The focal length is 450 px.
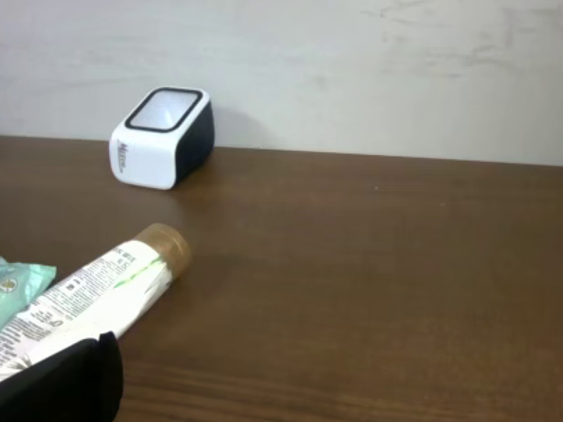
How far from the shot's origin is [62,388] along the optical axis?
0.085 metres

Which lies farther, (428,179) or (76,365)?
(428,179)

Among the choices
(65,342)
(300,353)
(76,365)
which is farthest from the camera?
(300,353)

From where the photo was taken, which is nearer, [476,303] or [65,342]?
[65,342]

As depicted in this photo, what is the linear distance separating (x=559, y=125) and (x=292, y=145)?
1.165ft

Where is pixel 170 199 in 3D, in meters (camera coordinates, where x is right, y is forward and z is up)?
(-0.124, 0.527, 0.013)

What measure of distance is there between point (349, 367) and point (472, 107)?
399 millimetres

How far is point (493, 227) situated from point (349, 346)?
22.4 cm

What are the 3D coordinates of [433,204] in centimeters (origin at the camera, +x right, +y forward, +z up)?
(17.2, 49.1, 0.8)

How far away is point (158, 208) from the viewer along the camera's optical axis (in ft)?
1.681

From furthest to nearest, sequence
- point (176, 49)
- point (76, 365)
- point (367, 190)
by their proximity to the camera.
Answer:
point (176, 49)
point (367, 190)
point (76, 365)

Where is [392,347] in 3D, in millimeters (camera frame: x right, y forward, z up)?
(80, 316, -98)

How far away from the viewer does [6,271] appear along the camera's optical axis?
1.126 feet

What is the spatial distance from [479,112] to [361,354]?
0.387m

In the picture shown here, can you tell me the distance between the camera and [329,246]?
42.8 centimetres

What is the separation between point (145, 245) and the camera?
1.217 ft

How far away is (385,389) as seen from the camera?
0.287m

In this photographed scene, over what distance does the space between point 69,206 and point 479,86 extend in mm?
504

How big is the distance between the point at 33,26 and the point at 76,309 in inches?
19.15

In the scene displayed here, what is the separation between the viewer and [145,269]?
14.23 inches

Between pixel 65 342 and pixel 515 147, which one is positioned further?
pixel 515 147

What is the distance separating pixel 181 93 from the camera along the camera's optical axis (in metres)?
0.582

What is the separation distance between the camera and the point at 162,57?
613mm
